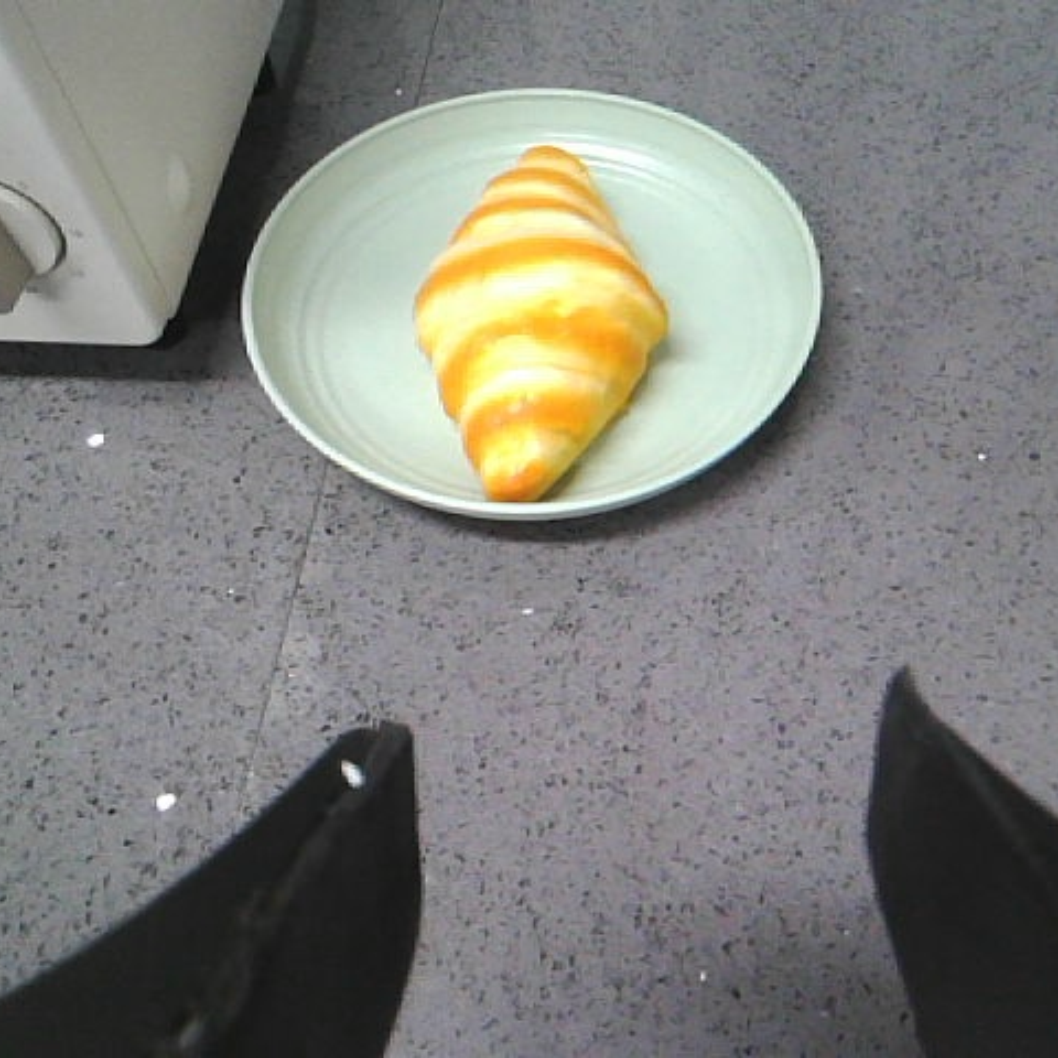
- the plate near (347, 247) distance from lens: 40.1 centimetres.
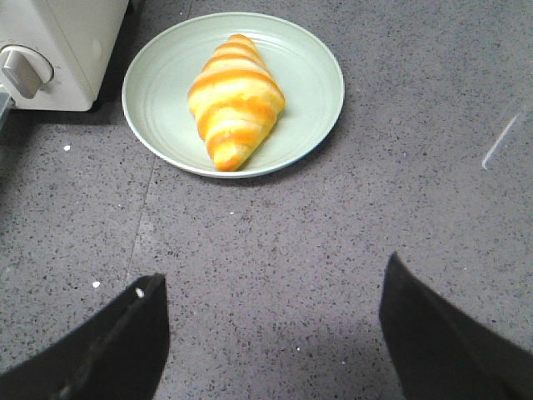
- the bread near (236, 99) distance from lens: 33.0 centimetres.
